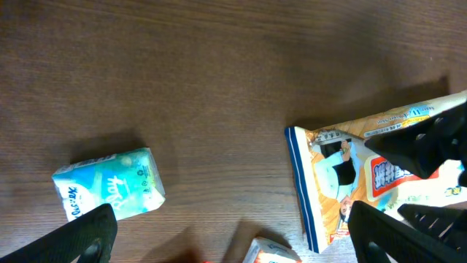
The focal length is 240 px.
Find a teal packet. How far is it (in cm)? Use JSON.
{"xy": [115, 179], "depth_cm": 19.0}
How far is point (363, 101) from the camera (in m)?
0.259
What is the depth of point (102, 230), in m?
0.086
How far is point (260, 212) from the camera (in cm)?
25.0
